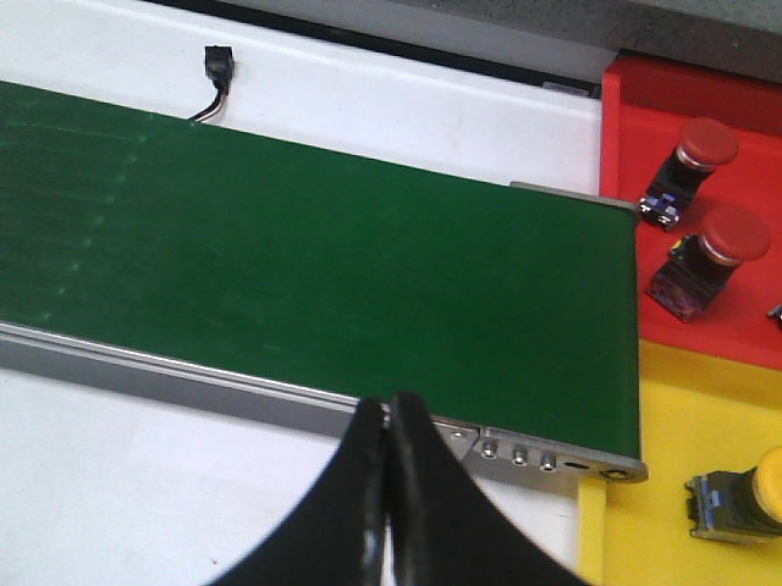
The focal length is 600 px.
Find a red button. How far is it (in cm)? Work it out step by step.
Position in the image: (710, 143)
Edges: (681, 141), (737, 141)
Apparent size = 737 - 681 = 56 px
Real size ≈ 3.4 cm
Distance = focal length × real size / apparent size = 600 × 3.4 / 56 = 36.4 cm
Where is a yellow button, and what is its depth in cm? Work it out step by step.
Position in the image: (766, 482)
Edges: (767, 452), (767, 513)
Apparent size = 513 - 452 = 61 px
Real size ≈ 2.7 cm
Distance = focal length × real size / apparent size = 600 × 2.7 / 61 = 26.6 cm
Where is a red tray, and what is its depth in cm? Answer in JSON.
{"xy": [653, 97], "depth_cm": 48.8}
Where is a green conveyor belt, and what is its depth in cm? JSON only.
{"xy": [161, 235], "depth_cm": 32.2}
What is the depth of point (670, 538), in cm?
32.9
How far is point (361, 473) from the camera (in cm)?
8.4
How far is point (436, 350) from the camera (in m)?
0.302
